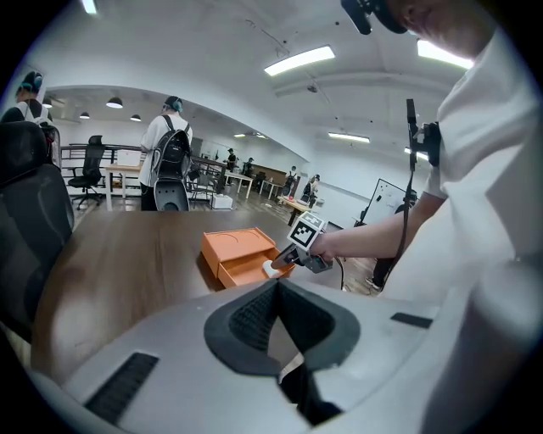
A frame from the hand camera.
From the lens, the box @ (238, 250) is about 0.42 metres away.
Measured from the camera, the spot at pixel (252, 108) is 2.93 metres away.
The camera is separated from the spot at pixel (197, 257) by 0.40 metres.
